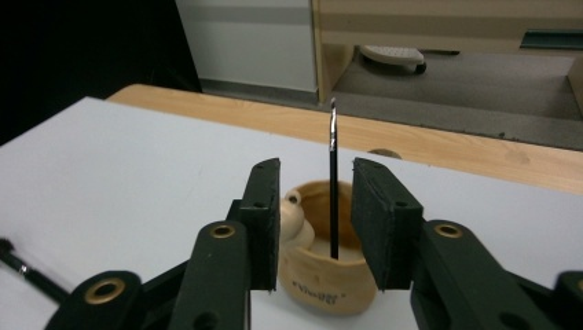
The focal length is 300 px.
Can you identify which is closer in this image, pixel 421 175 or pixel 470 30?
pixel 421 175

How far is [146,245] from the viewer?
0.29 metres

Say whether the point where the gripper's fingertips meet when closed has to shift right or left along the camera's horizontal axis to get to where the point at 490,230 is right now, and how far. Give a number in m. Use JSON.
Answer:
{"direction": "right", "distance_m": 0.168}

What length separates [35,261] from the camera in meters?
0.29

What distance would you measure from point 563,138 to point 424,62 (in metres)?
0.76

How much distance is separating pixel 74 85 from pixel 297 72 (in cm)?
96.5

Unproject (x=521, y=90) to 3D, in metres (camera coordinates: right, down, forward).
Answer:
(1.147, -0.375, 1.465)

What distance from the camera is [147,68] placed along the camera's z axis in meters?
1.44

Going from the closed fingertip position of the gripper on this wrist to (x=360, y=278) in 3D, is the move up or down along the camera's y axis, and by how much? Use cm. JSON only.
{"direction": "down", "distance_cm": 6.1}

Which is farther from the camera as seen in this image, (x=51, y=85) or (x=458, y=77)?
(x=458, y=77)

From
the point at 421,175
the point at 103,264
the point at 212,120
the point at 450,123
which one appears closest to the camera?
the point at 103,264

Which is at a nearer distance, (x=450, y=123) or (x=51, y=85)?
(x=51, y=85)

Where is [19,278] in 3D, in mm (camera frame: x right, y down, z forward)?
(-256, 107, 281)

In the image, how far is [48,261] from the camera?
0.957ft

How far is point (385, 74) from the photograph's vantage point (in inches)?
67.99

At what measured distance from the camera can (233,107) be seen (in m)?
0.51

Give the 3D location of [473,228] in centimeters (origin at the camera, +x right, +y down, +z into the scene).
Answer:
(16.4, 5.7, 26.5)

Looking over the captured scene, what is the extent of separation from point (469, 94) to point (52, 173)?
1.68 m

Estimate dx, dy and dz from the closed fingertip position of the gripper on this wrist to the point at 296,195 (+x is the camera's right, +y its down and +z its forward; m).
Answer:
(-0.005, 0.010, 0.064)

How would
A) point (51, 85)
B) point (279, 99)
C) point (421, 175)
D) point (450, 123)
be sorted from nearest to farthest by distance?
point (421, 175) → point (51, 85) → point (450, 123) → point (279, 99)

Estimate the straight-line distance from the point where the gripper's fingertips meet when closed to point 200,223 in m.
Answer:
0.22

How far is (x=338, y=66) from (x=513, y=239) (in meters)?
1.57

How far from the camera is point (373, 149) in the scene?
1.274ft

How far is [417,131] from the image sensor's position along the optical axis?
40.5cm

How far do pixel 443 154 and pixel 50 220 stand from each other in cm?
46.6

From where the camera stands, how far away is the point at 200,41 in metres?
1.62

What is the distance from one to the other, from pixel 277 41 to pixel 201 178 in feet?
4.10
